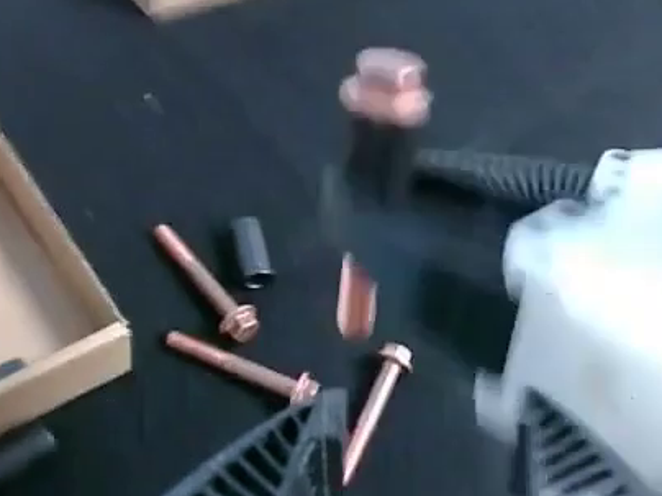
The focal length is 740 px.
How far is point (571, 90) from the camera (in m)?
0.588
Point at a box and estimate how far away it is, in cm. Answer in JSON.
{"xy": [63, 357], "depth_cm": 32.4}
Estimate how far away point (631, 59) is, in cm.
63.8
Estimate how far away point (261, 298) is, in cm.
40.1
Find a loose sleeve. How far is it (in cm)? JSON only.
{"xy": [253, 249], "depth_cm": 40.7}
